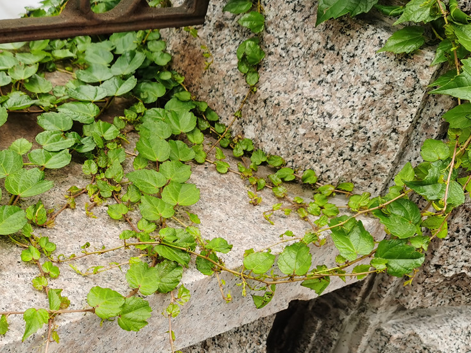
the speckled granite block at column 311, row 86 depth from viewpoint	95.1 cm
